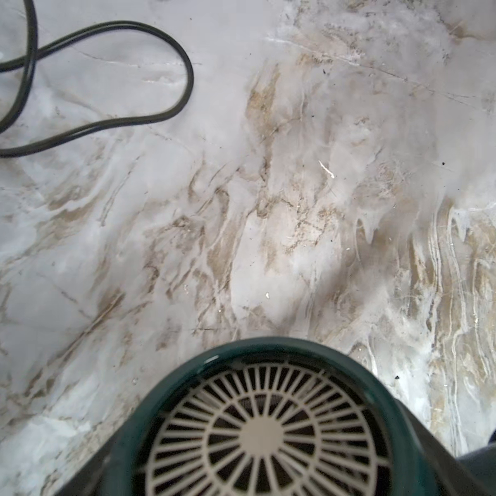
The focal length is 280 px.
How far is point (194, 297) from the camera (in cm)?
19.6
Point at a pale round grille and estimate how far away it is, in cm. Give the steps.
Location: (266, 431)
Opposite edges: (159, 429), (377, 429)
Size in the image = 377 - 159 = 218 px
Physical size ≈ 5.1 cm
Distance = focal length × physical size / size in the image = 280 × 5.1 / 218 = 6.6 cm
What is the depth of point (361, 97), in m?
0.25
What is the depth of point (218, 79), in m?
0.22
